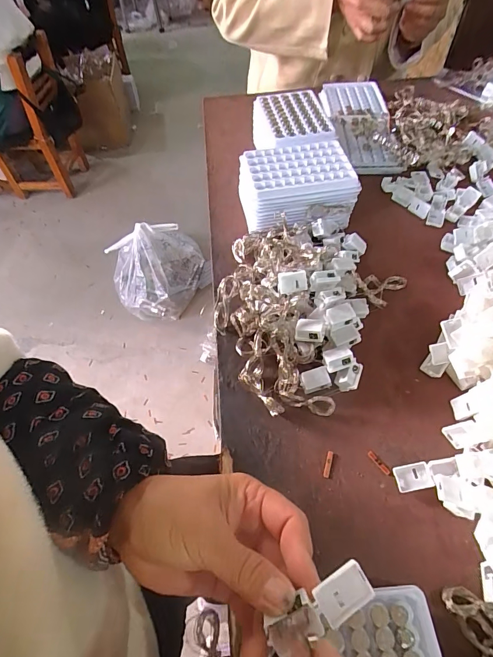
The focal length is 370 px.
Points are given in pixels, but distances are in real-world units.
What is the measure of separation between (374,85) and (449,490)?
679 mm

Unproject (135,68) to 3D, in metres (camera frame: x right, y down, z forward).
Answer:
(-0.708, -1.660, 2.348)

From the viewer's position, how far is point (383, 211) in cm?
50.1

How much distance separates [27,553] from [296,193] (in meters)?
0.396

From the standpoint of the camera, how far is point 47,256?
58.96 inches

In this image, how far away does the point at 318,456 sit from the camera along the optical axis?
0.319 meters

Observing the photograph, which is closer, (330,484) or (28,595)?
(28,595)

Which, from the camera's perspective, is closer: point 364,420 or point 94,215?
point 364,420

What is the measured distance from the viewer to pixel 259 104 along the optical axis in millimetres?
548

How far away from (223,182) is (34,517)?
48.3 cm

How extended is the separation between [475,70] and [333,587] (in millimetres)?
859

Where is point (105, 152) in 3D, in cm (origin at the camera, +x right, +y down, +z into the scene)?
(-72.1, -89.9, 187.8)

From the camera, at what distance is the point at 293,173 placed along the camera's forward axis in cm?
43.8

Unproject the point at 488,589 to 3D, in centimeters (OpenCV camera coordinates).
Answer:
(17.0, 18.3, 25.9)

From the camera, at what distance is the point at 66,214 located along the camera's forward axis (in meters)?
1.551

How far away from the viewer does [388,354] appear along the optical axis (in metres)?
0.372

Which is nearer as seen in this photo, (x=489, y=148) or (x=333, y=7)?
(x=489, y=148)

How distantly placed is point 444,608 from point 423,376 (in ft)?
0.601

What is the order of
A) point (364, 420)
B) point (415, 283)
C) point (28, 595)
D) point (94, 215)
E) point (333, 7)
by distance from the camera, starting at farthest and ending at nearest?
point (94, 215), point (333, 7), point (415, 283), point (364, 420), point (28, 595)

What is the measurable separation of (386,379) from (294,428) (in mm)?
102

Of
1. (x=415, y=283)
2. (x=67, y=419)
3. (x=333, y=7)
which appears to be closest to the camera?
(x=67, y=419)

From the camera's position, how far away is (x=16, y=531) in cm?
17.7

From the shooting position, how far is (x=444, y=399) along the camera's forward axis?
0.345m
